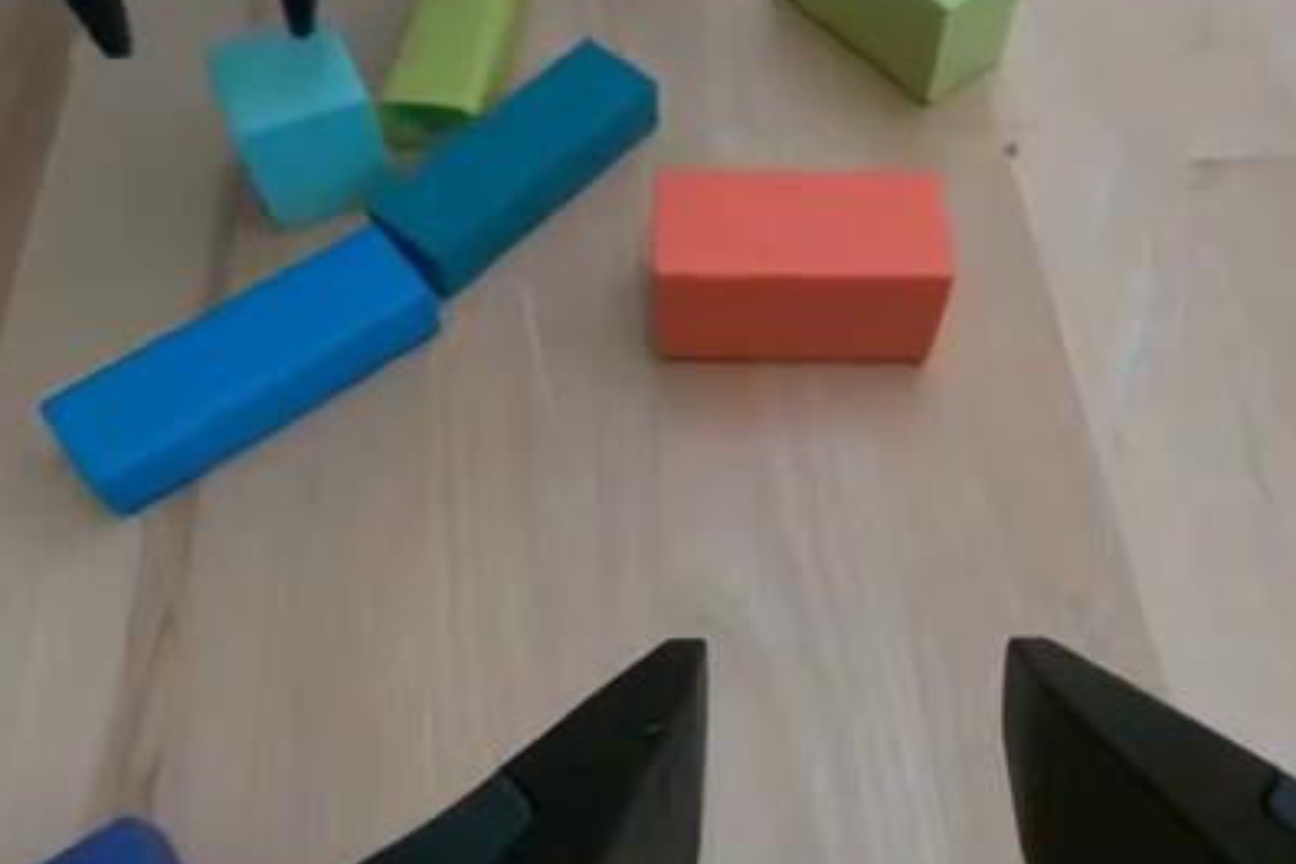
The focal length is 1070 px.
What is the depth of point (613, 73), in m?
0.255
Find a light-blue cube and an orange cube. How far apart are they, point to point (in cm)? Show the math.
Light-blue cube: pixel (286, 83), depth ≈ 22.7 cm
Orange cube: pixel (803, 256), depth ≈ 21.3 cm
Offset in the image plane ≈ 11.8 cm
Depth offset = 22.7 - 21.3 = 1.4 cm
Straight-line distance = √(offset in the image plane² + depth offset²) = √(11.8² + 1.4²) = 11.9 cm
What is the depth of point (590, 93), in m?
0.252
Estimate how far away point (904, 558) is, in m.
0.215
